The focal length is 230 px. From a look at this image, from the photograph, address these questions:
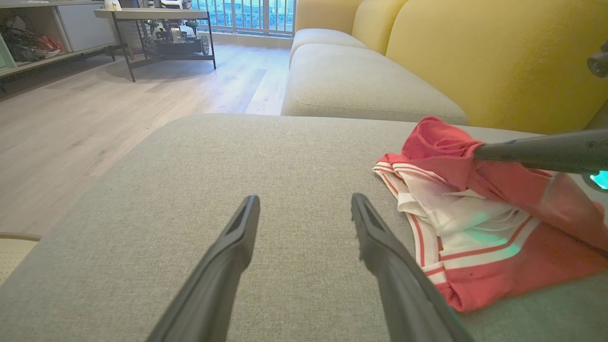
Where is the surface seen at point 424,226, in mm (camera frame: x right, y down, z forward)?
(121, 45, 233)

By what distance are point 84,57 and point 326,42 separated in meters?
2.333

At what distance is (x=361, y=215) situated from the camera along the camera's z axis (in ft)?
0.298

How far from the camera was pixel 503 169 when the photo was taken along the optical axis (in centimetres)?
18.8

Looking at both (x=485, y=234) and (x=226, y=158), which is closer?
(x=485, y=234)

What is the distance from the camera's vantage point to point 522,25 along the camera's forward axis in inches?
22.35

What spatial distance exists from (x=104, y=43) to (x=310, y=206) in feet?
9.244

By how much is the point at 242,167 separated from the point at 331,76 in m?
0.597

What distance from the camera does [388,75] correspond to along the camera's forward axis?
866 millimetres

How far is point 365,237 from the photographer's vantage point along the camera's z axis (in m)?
0.082

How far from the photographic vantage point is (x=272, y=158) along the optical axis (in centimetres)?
31.9

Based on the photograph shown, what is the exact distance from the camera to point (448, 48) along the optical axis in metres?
0.857

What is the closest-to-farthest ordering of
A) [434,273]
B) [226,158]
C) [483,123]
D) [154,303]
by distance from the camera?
[154,303] < [434,273] < [226,158] < [483,123]

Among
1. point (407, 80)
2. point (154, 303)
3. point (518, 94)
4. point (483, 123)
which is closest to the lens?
point (154, 303)

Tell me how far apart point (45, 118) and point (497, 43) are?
198.5cm

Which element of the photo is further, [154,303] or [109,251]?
[109,251]

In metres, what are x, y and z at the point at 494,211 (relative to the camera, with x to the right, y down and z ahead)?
(0.175, 0.028, 0.209)

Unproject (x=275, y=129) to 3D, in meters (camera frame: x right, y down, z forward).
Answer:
(-0.049, -0.090, 0.401)

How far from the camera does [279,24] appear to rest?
132.52 inches

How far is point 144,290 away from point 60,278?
0.258 feet

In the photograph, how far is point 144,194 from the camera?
25.8 centimetres

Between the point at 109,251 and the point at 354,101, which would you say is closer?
the point at 109,251

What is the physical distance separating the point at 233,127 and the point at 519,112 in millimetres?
752
